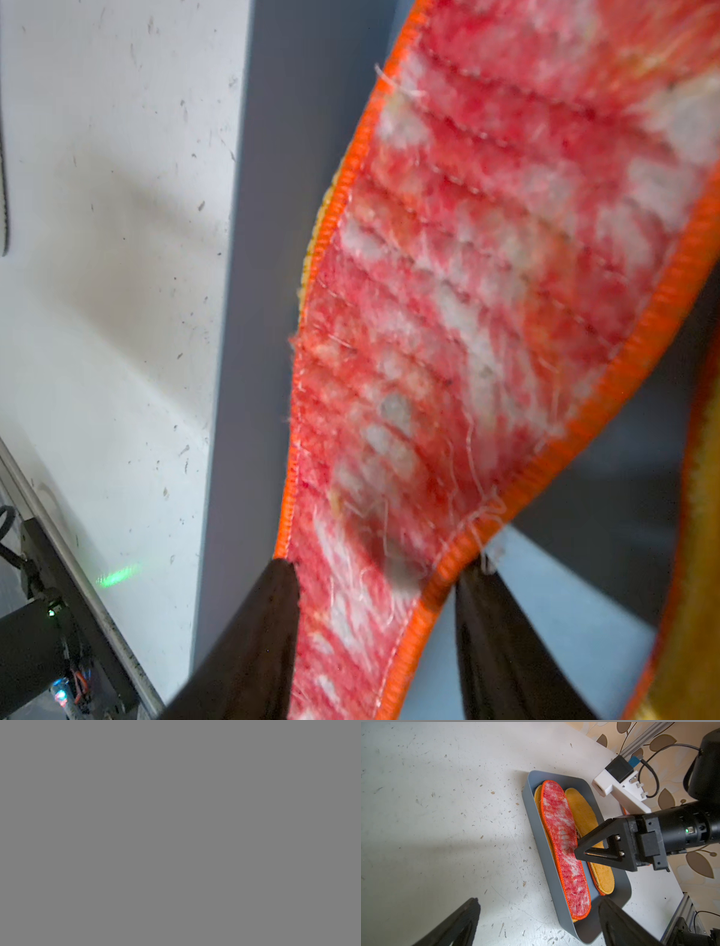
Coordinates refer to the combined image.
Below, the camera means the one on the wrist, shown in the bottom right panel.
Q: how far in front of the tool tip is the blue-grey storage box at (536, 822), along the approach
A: Close to 13.2cm.
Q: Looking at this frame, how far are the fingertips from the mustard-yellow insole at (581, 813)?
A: 23.1cm.
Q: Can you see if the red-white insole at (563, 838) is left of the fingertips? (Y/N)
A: N
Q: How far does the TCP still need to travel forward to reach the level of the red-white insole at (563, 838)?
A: About 11.7cm along the axis.
